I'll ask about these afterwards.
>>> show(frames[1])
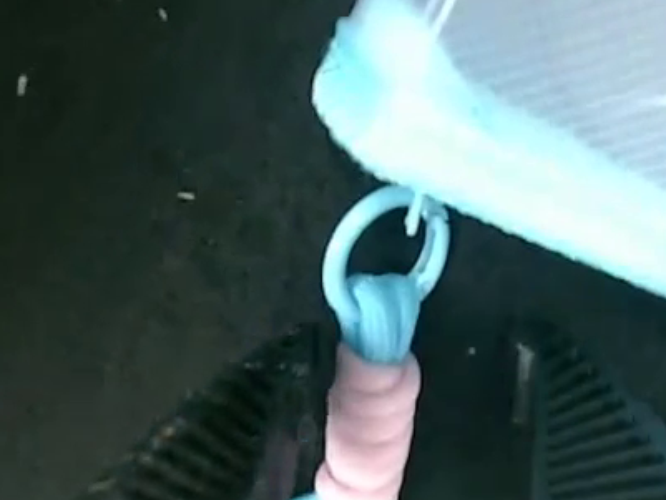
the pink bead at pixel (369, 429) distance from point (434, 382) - 0.9 in
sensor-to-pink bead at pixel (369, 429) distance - 4.9 in
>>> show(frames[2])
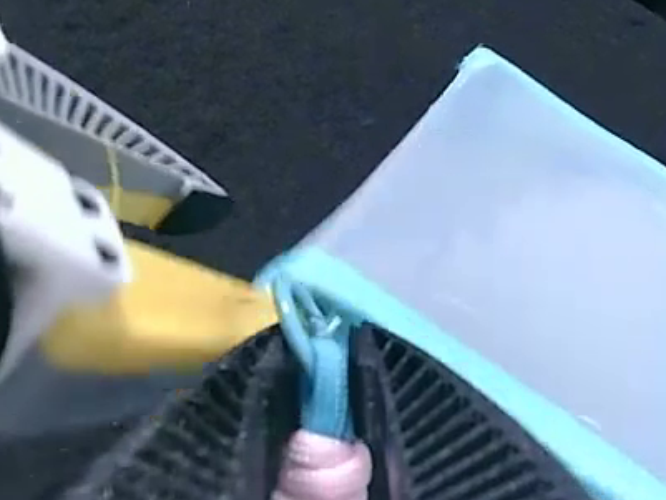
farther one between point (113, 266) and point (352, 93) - point (352, 93)
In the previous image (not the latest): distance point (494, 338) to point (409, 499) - 1.6 in
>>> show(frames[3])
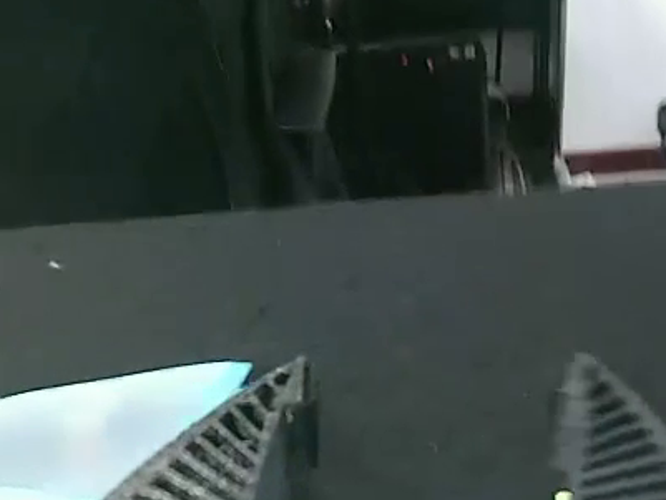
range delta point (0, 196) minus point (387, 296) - 18.4 in
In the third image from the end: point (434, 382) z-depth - 5.6 in
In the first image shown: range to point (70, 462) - 6.2 in
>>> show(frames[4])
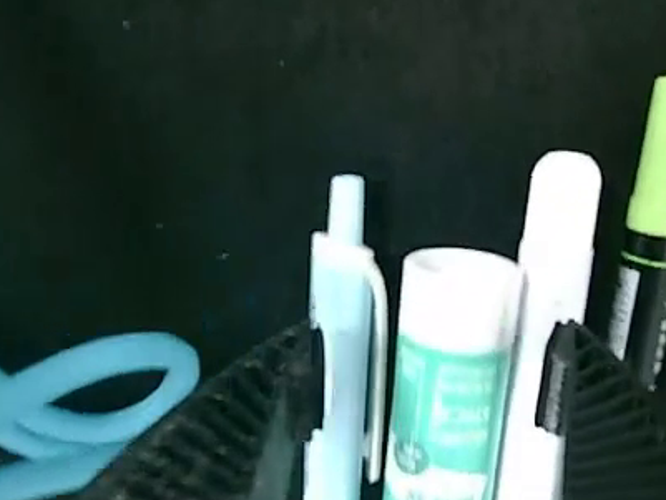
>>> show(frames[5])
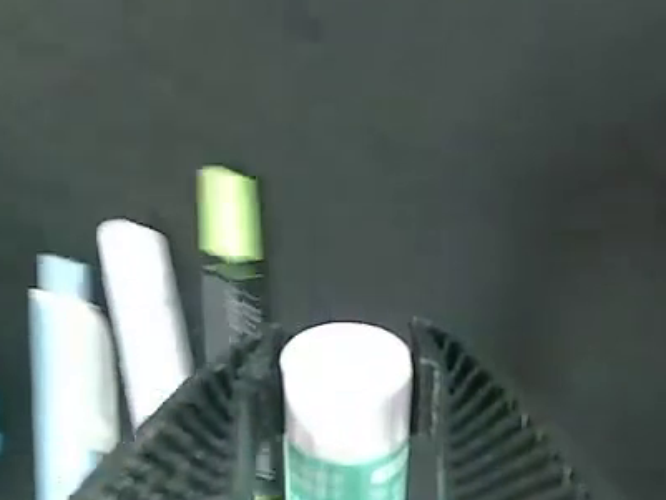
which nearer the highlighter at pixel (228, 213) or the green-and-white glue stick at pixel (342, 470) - the green-and-white glue stick
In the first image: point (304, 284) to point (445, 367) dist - 1.2 in
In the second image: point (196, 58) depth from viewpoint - 13.4 in
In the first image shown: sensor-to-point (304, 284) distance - 5.4 in
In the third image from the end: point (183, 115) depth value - 30.3 in
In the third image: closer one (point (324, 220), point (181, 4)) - point (324, 220)
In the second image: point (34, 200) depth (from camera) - 4.1 in
